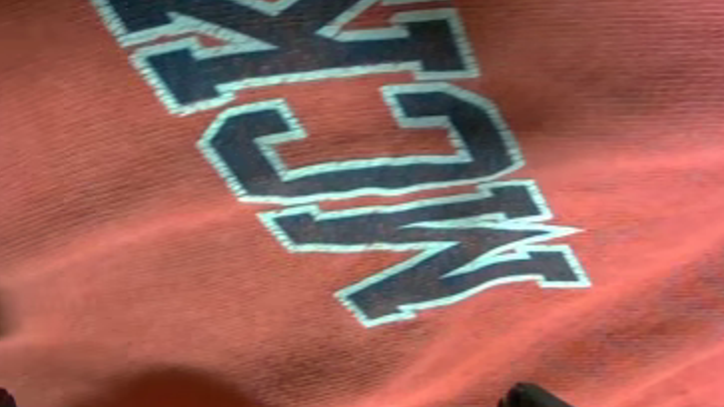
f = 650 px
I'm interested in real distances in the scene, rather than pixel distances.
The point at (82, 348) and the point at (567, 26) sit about 3.6 inches from each other.
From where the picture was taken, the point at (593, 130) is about 4.0 inches away.
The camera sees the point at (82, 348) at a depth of 4.2 inches.
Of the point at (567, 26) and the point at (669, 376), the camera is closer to the point at (567, 26).
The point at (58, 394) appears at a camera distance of 4.3 inches.
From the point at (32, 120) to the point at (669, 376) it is 5.4 inches.
